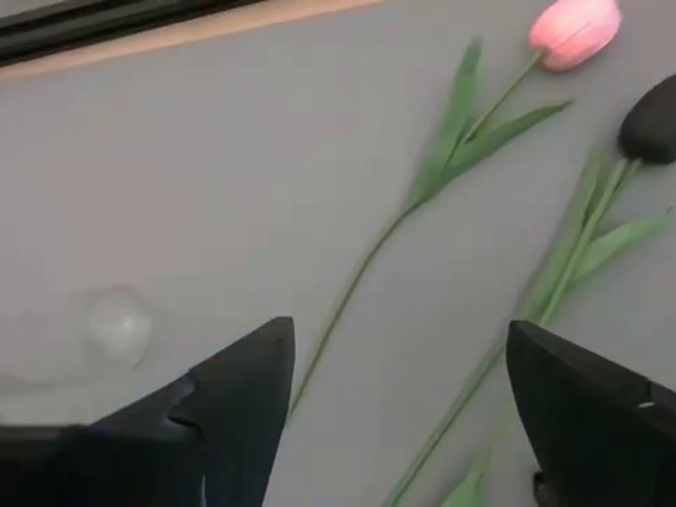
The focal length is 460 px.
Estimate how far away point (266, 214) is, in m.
0.292
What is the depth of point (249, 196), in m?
0.294
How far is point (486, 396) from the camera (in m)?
0.273
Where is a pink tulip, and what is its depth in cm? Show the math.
Location: (578, 30)
Edge pixels: (530, 35), (614, 35)
Apparent size = 614 - 530 = 84 px
True size ≈ 4.5 cm
Distance = focal length * true size / apparent size = 460 * 4.5 / 84 = 24.6 cm
